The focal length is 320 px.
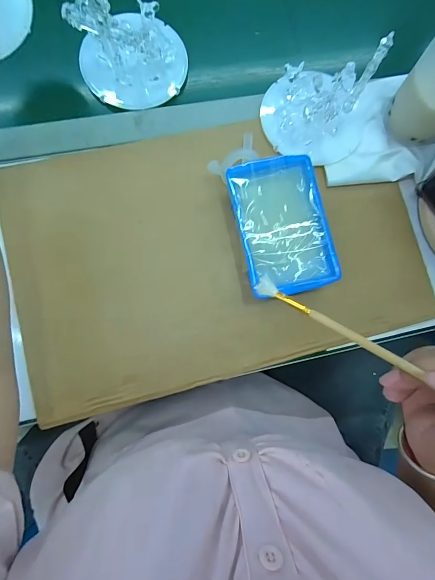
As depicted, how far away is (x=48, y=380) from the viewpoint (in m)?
0.354

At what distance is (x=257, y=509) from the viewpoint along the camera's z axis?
229mm

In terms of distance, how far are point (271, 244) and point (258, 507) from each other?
226 mm

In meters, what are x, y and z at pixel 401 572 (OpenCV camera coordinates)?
(0.112, 0.172, 0.197)

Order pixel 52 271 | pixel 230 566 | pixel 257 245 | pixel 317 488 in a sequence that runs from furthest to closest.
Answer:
pixel 52 271, pixel 257 245, pixel 317 488, pixel 230 566

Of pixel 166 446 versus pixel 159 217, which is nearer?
pixel 166 446

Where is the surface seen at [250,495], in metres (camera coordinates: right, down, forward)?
(0.025, 0.149, 0.238)

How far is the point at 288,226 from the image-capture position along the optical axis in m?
0.334

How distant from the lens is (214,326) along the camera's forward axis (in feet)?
1.255

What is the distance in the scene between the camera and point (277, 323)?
1.242 ft

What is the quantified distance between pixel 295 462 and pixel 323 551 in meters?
0.059

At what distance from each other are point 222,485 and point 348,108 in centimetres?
40.9

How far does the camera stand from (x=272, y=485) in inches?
9.64

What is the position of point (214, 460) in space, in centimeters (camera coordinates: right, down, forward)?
(-0.2, 13.6, 26.0)

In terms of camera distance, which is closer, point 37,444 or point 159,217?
point 159,217

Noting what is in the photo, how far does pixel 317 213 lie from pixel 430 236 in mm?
172

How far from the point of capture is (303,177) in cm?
33.6

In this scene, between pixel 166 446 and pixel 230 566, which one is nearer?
pixel 230 566

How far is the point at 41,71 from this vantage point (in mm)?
466

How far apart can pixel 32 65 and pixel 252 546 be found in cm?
61.6

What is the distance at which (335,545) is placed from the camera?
211 mm

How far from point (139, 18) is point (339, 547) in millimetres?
547

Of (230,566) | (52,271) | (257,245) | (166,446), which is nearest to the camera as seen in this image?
(230,566)
